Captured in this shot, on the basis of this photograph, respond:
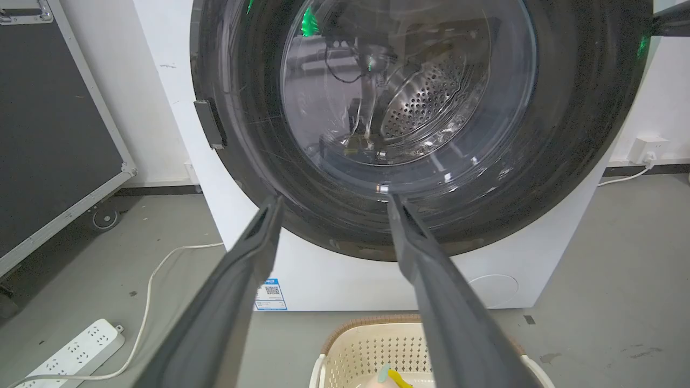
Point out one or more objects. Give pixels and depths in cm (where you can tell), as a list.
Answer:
- caster [105, 219]: 94.4 cm
- black flight case [48, 134]: 70.5 cm
- wall socket [650, 148]

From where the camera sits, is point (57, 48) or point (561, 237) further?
point (57, 48)

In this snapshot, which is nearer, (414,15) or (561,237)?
(414,15)

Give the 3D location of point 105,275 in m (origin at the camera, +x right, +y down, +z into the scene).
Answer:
(-0.710, 0.260, 0.767)

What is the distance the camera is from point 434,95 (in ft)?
1.18

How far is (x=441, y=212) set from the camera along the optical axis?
14.71 inches

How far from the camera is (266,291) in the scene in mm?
539

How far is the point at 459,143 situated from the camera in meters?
0.39

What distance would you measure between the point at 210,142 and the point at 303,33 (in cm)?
17.5

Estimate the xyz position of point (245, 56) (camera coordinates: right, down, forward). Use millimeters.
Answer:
(-110, -150, 294)

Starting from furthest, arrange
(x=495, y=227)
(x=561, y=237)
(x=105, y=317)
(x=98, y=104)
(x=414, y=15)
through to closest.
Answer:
(x=98, y=104) > (x=105, y=317) > (x=561, y=237) > (x=495, y=227) > (x=414, y=15)

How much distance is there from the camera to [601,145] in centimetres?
29.1

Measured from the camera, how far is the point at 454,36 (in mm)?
313

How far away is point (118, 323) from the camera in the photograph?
62.6 cm

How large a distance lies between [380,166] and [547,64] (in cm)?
23.9

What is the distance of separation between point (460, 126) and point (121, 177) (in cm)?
113.0

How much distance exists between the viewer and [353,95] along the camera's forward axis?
1.172 feet

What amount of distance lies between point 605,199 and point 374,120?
0.97m
